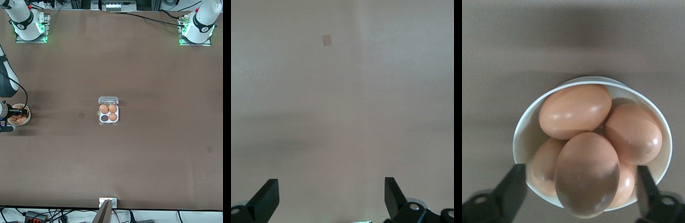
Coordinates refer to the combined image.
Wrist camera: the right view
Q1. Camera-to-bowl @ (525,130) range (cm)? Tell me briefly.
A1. I'd estimate 17.6 centimeters.

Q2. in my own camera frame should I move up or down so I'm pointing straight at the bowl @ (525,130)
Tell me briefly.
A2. The gripper should go up.

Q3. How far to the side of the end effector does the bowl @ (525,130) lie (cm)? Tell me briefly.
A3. Roughly 4.4 centimeters to the left.

